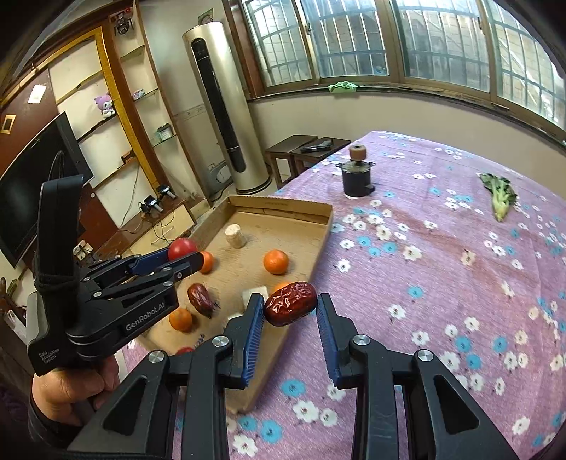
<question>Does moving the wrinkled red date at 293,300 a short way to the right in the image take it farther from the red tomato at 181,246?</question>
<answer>yes</answer>
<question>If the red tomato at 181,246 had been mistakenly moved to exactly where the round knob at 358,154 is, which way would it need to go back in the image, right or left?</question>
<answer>left</answer>
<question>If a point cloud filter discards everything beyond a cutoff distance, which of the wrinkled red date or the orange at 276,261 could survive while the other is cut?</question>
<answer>the wrinkled red date</answer>
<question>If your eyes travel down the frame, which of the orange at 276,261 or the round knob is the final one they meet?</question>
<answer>the orange</answer>
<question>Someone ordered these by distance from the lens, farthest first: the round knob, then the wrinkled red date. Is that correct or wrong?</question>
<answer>correct</answer>
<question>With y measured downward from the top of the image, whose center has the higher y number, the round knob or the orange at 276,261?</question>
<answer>the orange</answer>
